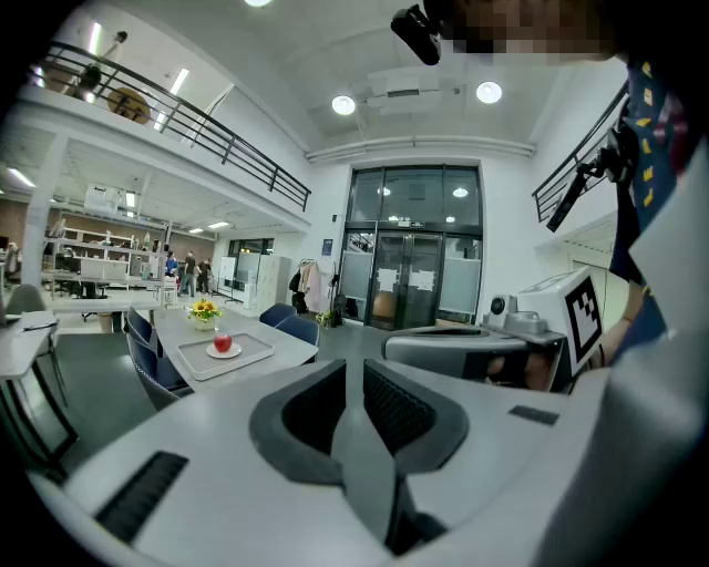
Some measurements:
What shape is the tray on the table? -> Rectangular
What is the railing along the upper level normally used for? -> It keeps people from falling off the edge.
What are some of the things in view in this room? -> Table, chairs, tray, apple, flowers, glass doors, railings, people
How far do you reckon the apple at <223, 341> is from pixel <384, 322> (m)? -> It's about 3.78 m.
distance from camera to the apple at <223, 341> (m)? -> 0.58 m.
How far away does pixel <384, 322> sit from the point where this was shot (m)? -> Somewhere near 4.04 m.
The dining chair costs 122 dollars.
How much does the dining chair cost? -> 122 dollars
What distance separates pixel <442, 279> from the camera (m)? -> It's 3.60 m away.
